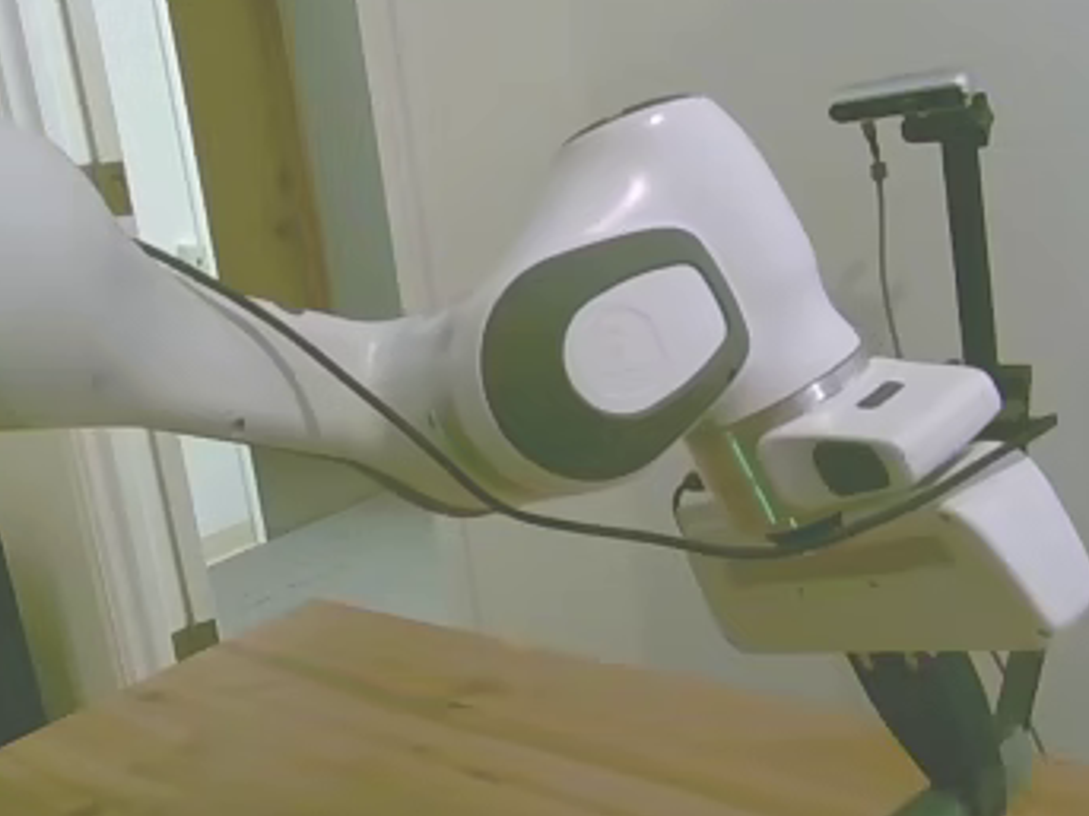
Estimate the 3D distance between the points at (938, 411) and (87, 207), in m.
0.31
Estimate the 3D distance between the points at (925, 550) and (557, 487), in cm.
14.8
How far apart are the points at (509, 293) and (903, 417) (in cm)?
15.4
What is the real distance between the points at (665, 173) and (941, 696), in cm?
25.0
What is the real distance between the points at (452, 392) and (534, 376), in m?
0.04
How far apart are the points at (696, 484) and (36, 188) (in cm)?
33.6
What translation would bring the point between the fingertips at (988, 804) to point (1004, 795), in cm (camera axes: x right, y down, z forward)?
0.4, -0.6, -0.7
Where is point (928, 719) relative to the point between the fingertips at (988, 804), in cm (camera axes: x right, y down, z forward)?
-3.2, -4.2, -1.5
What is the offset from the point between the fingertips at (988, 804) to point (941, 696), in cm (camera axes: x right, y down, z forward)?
-3.2, -5.4, -2.9
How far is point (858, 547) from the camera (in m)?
0.52
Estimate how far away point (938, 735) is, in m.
0.55
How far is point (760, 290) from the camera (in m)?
0.49
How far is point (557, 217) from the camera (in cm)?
47.6
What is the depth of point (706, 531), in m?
0.59
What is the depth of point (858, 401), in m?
0.49
